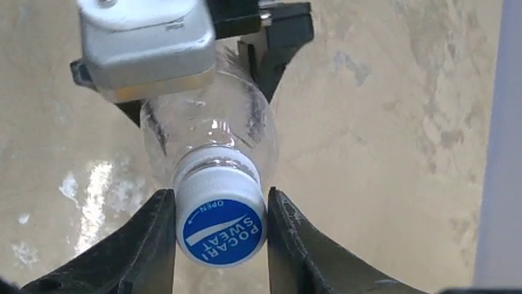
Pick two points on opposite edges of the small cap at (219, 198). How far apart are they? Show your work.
True span: about 3.8 cm
Opposite edges: (218, 147), (222, 266)
Span in pixels = sqrt((222 - 218)^2 + (266 - 147)^2) = 119 px
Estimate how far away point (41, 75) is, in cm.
41.9
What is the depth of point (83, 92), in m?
0.434
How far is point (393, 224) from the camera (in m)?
0.585
